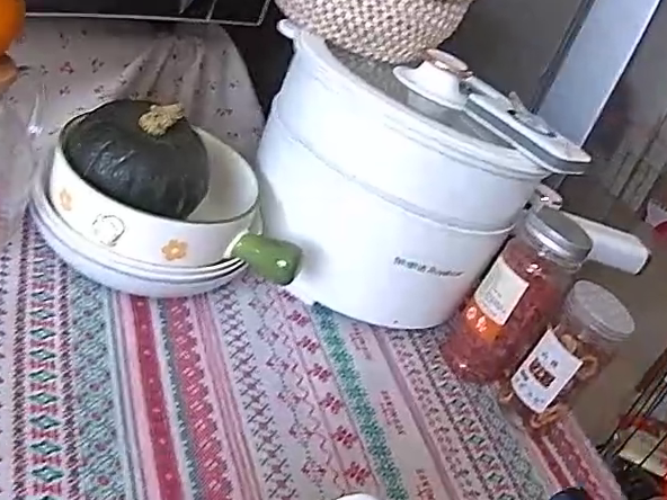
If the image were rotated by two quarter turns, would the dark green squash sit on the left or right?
right
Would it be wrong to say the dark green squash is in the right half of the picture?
yes
